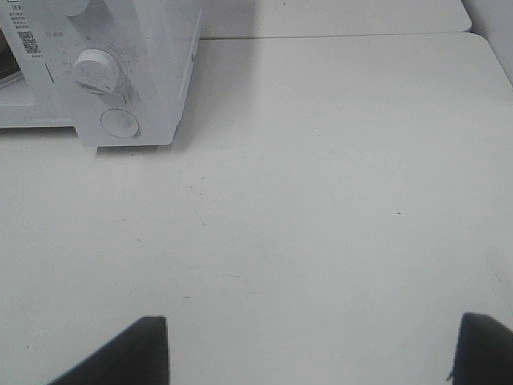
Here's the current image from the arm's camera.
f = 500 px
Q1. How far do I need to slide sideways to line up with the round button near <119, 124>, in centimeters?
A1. Left 18 cm

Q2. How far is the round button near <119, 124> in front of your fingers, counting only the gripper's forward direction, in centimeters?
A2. 41 cm

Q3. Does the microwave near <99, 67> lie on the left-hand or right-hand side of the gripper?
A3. Left

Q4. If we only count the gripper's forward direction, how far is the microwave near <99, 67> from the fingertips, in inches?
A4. 14 in

